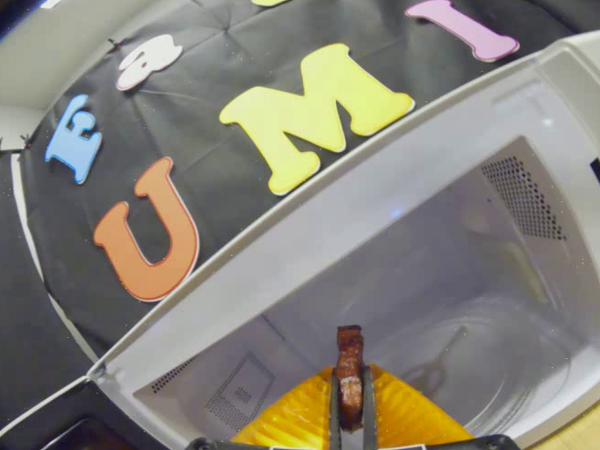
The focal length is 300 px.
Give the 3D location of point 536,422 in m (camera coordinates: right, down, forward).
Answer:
(0.141, 0.136, 0.092)

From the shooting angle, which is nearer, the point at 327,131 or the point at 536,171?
the point at 536,171

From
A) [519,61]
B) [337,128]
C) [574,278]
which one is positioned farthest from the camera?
[337,128]

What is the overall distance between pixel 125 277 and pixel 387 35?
880mm

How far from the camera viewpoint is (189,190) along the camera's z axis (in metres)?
0.603

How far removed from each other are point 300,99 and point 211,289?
582 millimetres

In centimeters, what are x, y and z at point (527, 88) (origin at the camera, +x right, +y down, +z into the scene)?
(9.7, -7.5, 8.8)

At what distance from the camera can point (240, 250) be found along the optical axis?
0.121m

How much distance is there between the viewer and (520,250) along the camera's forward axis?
16.8cm

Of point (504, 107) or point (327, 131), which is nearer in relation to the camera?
point (504, 107)

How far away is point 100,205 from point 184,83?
41.5 cm

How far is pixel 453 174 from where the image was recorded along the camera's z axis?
99mm

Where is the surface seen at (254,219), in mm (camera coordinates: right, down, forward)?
(-92, -12, 586)

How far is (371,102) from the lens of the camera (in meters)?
0.552

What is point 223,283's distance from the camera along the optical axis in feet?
0.407

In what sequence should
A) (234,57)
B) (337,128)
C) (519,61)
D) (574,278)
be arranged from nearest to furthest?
(519,61) → (574,278) → (337,128) → (234,57)

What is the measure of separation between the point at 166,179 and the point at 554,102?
2.225 ft

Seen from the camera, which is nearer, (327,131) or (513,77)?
(513,77)

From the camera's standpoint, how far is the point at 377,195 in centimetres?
10.7

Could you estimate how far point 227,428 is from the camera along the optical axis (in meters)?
0.180

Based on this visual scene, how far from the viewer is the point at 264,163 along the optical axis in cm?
60.0

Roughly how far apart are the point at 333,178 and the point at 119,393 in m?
0.202

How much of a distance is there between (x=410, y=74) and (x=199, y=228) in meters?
0.586
